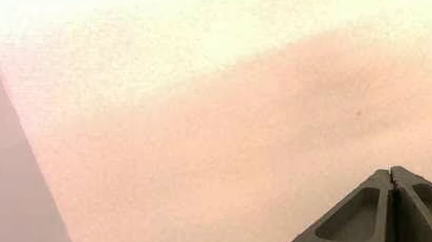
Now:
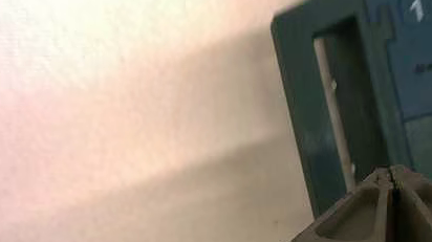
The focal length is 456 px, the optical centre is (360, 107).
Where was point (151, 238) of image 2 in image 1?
out of view
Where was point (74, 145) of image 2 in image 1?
[423, 95]
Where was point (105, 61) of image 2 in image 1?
out of view
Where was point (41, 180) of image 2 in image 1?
[403, 117]
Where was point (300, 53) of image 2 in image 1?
out of view
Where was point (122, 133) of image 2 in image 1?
out of view
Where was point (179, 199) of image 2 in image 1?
out of view
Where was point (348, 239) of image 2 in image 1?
on the gripper
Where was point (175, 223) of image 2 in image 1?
out of view
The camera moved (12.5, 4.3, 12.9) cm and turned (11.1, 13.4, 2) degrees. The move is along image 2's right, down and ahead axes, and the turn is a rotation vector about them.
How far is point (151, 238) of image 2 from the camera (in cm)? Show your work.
In image 1: out of view, so can't triangulate
Depth ≈ 26.2 cm
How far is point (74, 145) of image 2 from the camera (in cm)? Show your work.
In image 1: (423, 95)
Lens distortion: small
Without the rotation = (423, 95) rotated by (-11.1, -13.4, -2) degrees = (317, 184)
Shift in x = 317 - 74 = 243 px
Pixels from centre = 317 - 360 = -43 px
Depth = (focal length · move right - pixels from centre · move ahead) / shift = (456 · 12.5 - (-43) · 12.9) / 243 = (5700 - (-554.7)) / 243 = 6254.7 / 243 = 25.7 cm
